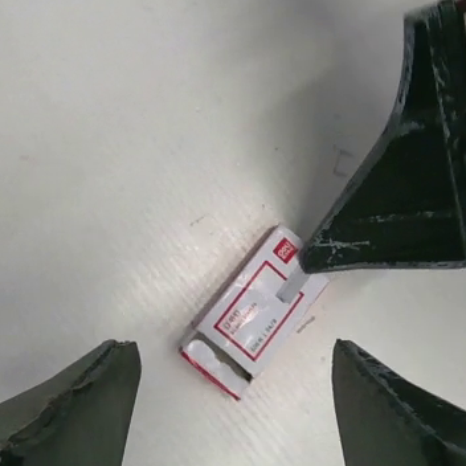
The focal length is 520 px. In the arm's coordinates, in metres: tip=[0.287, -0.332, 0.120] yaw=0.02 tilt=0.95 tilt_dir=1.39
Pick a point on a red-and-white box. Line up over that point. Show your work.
Red-and-white box: pixel (234, 338)
Spot straight below the gripper: (175, 333)
Gap right in the image ≈ 0.028 m
Gap up in the image ≈ -0.002 m
Image right, in the arm's axes = (cos(yaw), sin(yaw)) = (cos(0.02), sin(0.02)) = (1.000, 0.020)
Image up, in the arm's axes = (-sin(yaw), cos(yaw)) = (-0.020, 1.000)
Move = gap right × image right + gap up × image up = 0.028 × (1.000, 0.020) + (-0.002) × (-0.020, 1.000) = (0.028, -0.001) m
Target = tip + move = (0.287, -0.332) + (0.028, -0.001) = (0.315, -0.333) m
Length of the move = √(0.028² + (-0.001)²) = 0.028 m
Already lined up (within 0.02 m)? 0.028 ≥ 0.02, so no
